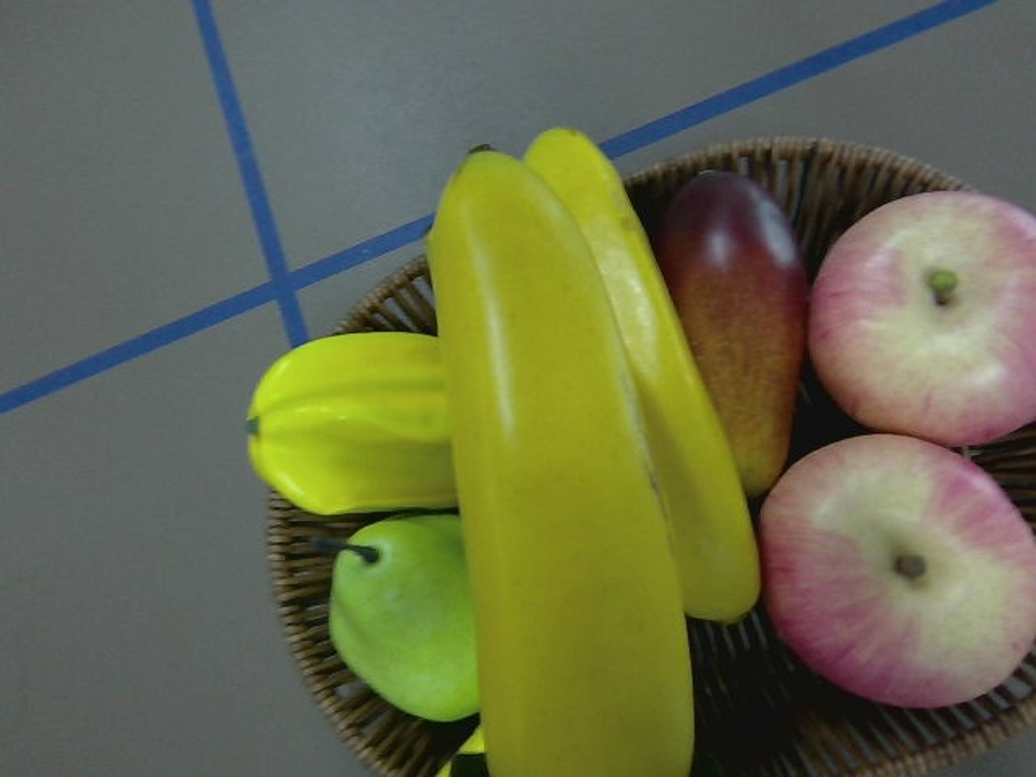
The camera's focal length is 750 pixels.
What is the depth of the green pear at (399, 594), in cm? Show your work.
Physical size ≈ 6.6 cm
Edge pixels: (394, 516), (407, 712)
Size in the image = sqrt((407 - 394)^2 + (712 - 516)^2) = 196 px
Depth = focal length * physical size / size in the image = 750 * 6.6 / 196 = 25.3 cm
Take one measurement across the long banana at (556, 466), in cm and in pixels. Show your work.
Physical size ≈ 3.6 cm
Edge pixels: (456, 478), (648, 456)
Size in the image = sqrt((648 - 456)^2 + (478 - 456)^2) = 193 px
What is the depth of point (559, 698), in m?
0.13
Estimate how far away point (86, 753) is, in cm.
32.8
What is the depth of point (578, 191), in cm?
24.9
